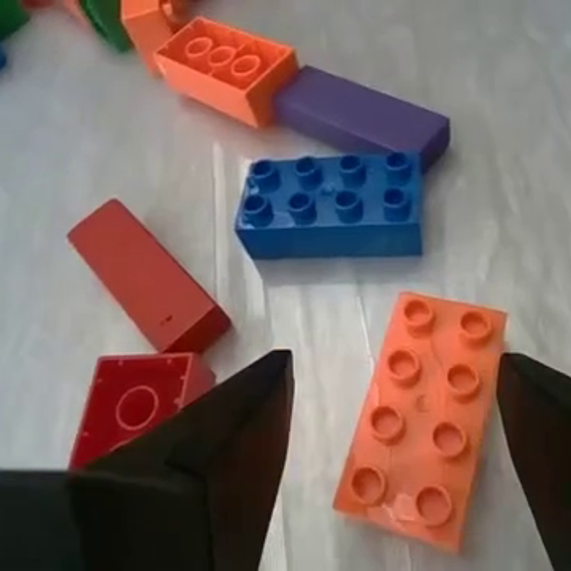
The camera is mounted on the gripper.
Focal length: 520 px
If the upturned red cube at (138, 405) were nudged slightly to the left in the image, would the gap between it and the orange eight-stud block at (425, 405) in the photo shrink?
a. yes
b. no
-> b
Counting pixel columns from the left edge, does the upturned red cube at (138, 405) come after the middle column?
a. yes
b. no
-> b
In a frame centered on the red long block at (148, 297) with image x pointing right, is the x coordinate of the blue block at (333, 206) negative or positive?
a. negative
b. positive
-> b
If I drag the orange eight-stud block at (425, 405) straight away from the blue block at (333, 206), which way does it move in the image, right or left?
a. left
b. right
-> b
Which of the blue block at (333, 206) or the orange eight-stud block at (425, 405) has the larger y coordinate if y increases upward in the image?
a. the blue block
b. the orange eight-stud block
-> a
